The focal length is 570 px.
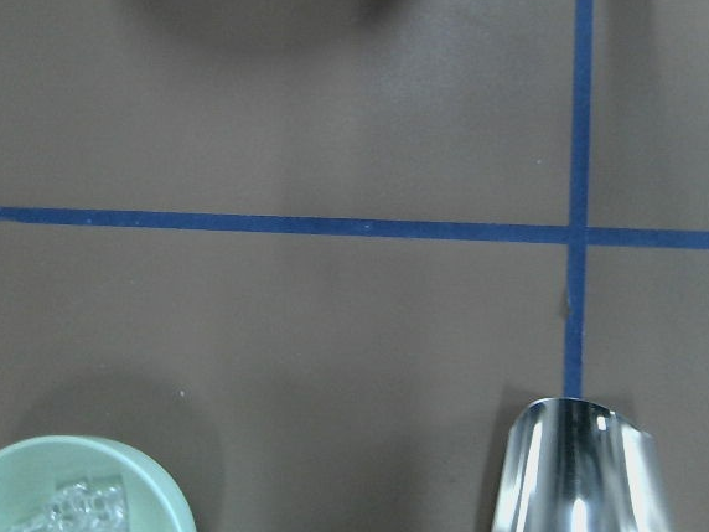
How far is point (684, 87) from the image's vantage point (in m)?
0.32

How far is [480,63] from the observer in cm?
33.0

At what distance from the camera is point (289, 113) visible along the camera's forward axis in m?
0.34

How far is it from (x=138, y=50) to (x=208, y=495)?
27.1cm

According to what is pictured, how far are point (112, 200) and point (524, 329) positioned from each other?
25.6cm

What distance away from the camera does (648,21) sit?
0.32 m

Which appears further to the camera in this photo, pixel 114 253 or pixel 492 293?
pixel 114 253

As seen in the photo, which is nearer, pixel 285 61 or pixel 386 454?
pixel 386 454

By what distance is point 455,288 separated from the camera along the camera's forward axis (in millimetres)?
323

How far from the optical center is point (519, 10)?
1.080 ft

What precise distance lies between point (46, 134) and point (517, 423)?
1.079 feet

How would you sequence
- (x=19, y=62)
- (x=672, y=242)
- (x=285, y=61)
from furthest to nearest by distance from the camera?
(x=19, y=62) > (x=285, y=61) > (x=672, y=242)

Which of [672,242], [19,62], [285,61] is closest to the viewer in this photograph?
[672,242]

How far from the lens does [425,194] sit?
32.9 cm

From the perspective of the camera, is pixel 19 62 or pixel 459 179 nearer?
pixel 459 179

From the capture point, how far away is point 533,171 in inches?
12.67

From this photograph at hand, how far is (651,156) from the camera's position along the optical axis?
1.032ft

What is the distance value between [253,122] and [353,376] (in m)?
0.16

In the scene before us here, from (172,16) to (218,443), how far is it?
0.26 metres

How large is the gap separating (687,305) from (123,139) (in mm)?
341

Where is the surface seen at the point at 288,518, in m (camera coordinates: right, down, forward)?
(-0.037, 0.142, 0.326)

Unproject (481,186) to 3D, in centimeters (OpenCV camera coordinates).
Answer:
(7.3, -4.5, 32.5)

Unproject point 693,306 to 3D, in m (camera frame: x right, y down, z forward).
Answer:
(0.185, 0.022, 0.307)
